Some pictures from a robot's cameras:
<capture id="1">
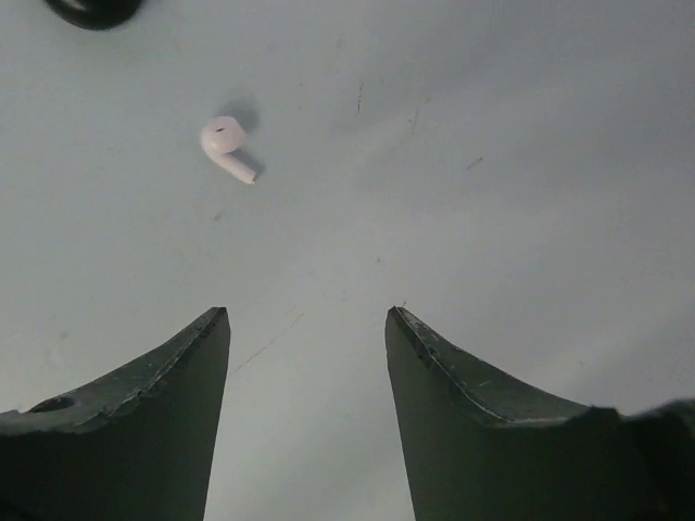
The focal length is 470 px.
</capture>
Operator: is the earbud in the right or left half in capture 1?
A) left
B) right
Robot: A
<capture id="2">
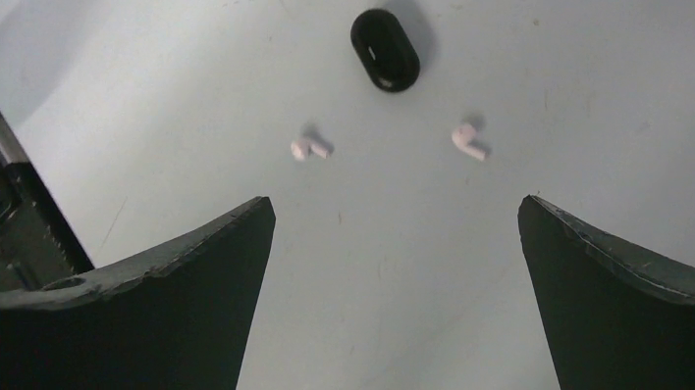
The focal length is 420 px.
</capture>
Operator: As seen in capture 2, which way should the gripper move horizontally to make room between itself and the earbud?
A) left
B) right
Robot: A
